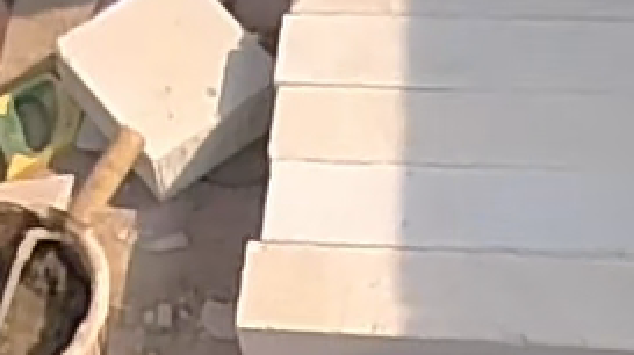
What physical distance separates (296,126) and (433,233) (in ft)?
0.664

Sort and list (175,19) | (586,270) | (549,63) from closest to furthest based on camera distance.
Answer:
(586,270) → (549,63) → (175,19)

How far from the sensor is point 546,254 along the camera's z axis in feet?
4.499

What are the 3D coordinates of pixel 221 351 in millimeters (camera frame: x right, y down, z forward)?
(-111, 202, 1546)

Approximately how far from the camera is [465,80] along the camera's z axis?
1496 millimetres

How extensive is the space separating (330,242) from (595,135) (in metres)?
0.327

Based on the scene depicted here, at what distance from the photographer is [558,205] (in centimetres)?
143.0

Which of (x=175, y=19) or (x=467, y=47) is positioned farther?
(x=175, y=19)

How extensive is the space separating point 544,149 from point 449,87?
0.128 m

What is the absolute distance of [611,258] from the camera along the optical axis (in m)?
1.350

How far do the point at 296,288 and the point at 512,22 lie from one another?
419 mm

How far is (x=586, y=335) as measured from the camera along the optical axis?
1.342 m

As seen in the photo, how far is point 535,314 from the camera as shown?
1.348 m

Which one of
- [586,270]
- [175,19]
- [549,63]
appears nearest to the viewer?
[586,270]

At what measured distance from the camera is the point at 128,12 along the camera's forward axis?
1683 millimetres

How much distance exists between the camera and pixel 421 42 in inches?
60.29

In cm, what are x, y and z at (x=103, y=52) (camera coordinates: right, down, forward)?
(-27.1, -15.9, 166.7)

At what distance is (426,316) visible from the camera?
1333 millimetres

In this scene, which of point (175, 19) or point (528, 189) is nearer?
point (528, 189)

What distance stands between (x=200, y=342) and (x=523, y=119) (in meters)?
0.457

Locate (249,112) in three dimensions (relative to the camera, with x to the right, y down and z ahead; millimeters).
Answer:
(-83, -80, 1623)

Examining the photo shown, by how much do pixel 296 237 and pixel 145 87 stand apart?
1.155 feet
